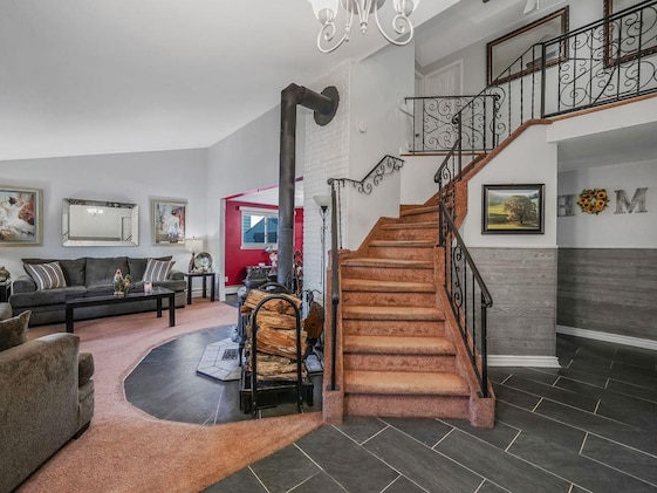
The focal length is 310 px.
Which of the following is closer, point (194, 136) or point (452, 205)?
point (452, 205)

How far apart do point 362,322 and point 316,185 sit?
2.15 m

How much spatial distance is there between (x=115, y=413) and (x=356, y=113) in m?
3.90

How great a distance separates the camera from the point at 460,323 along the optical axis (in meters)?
2.65

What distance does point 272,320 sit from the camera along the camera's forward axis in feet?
8.22

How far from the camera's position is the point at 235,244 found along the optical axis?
7877 millimetres

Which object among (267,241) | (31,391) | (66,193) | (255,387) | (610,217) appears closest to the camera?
(31,391)

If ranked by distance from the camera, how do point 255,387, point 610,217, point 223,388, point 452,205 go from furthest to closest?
1. point 610,217
2. point 452,205
3. point 223,388
4. point 255,387

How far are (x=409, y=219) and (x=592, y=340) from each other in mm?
2929

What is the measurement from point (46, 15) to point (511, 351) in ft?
16.1

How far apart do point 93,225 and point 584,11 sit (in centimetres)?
859

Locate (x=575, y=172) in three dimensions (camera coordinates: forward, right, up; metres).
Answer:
(4.41, 3.48, 1.04)

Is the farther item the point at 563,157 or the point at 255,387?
the point at 563,157

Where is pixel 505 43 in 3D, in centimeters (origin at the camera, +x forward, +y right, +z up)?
(500, 283, 325)

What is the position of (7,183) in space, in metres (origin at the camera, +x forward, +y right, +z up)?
(4.94, -5.33, 1.05)

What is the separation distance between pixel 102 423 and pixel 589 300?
5.67m

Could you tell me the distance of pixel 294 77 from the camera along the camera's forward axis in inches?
164

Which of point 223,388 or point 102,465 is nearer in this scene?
point 102,465

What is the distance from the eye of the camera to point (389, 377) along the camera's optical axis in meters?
2.35

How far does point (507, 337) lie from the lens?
325 cm

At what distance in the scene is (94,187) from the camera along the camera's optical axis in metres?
5.74

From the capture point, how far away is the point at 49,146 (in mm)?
4692

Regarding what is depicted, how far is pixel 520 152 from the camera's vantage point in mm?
3231
